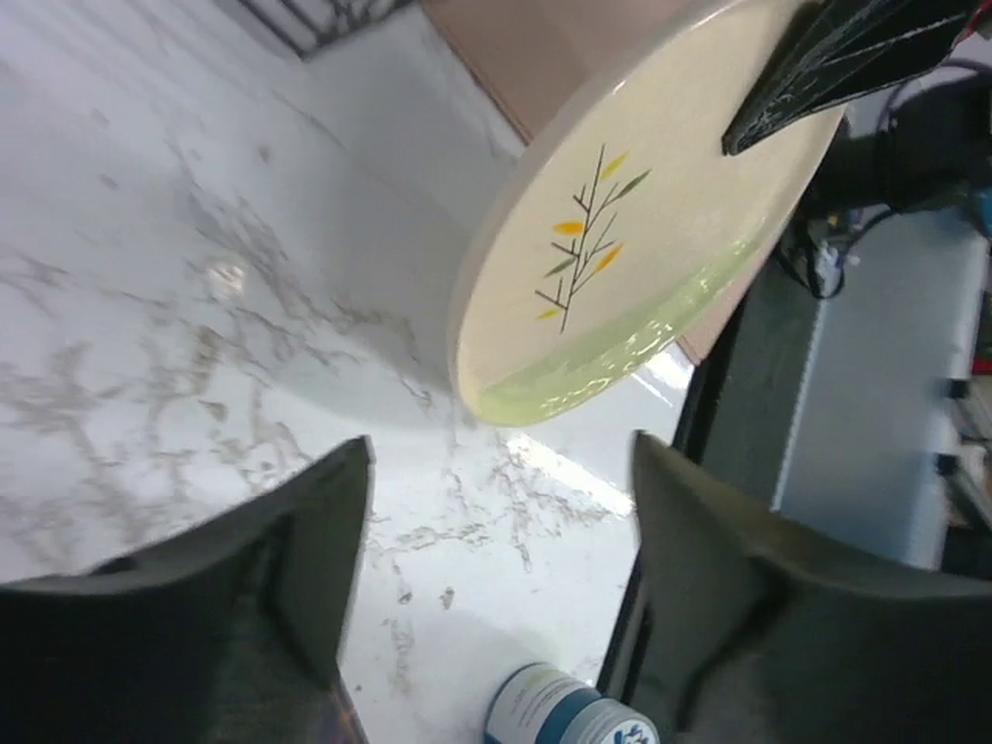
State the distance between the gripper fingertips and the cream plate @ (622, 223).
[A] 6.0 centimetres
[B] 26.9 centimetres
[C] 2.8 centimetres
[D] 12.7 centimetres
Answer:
[D] 12.7 centimetres
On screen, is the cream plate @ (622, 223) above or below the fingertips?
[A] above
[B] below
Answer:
[A] above
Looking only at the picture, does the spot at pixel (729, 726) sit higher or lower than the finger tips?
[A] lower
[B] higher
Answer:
[A] lower
